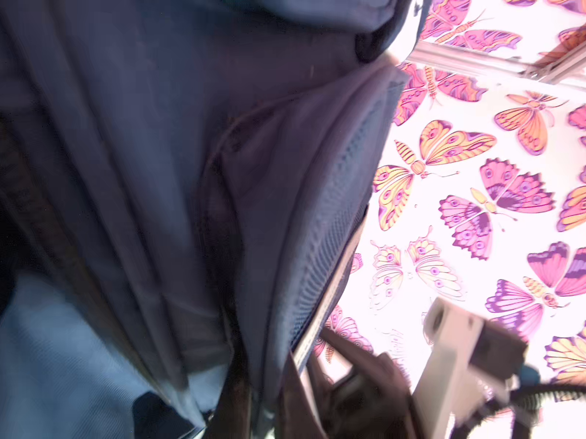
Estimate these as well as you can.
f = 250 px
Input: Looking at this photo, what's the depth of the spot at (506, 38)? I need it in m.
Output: About 0.592 meters.
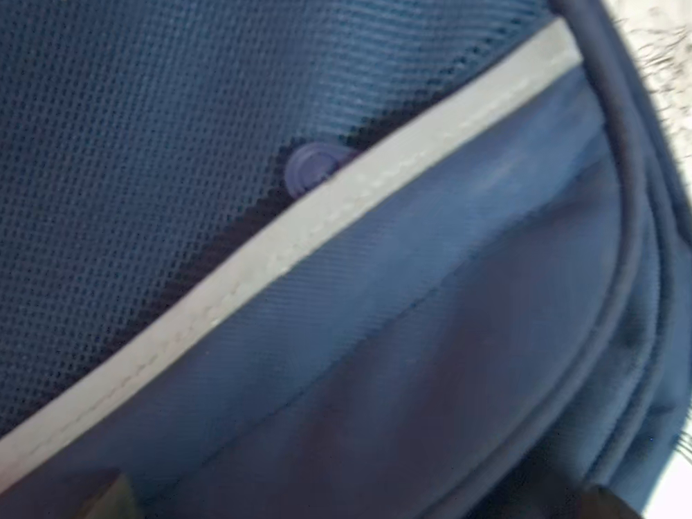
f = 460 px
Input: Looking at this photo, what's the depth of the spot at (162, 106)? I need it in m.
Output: About 0.101 meters.
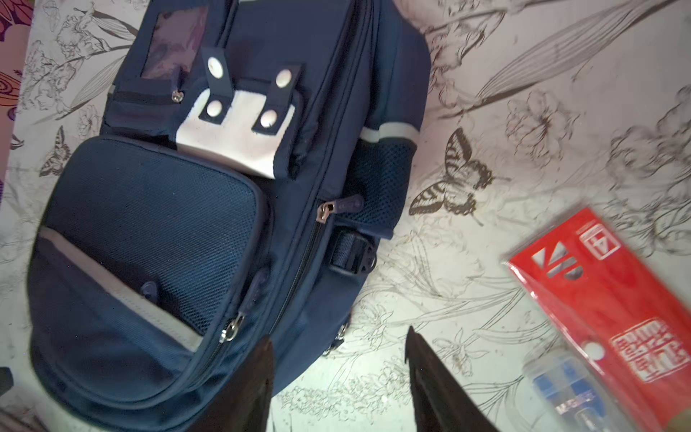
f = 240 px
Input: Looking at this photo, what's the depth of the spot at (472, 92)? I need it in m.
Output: About 0.237 meters.
